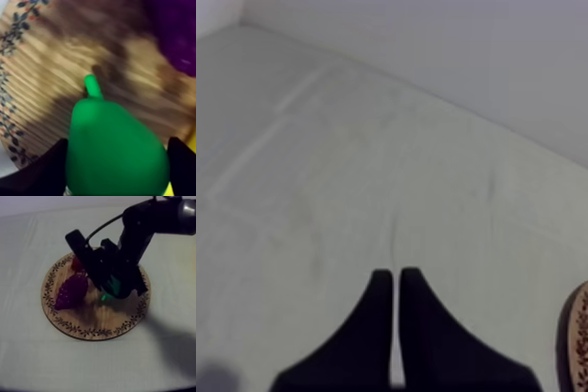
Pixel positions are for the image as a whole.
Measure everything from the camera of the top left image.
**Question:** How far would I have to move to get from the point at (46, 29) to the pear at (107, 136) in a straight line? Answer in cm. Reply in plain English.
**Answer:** About 9.8 centimeters, straight-line.

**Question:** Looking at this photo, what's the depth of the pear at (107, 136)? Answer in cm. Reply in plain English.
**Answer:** Its depth is about 11.1 centimeters.

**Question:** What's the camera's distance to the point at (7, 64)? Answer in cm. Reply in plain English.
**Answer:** I'd estimate 15.4 centimeters.

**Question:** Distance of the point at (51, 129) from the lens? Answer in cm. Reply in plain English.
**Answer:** About 17.2 centimeters.

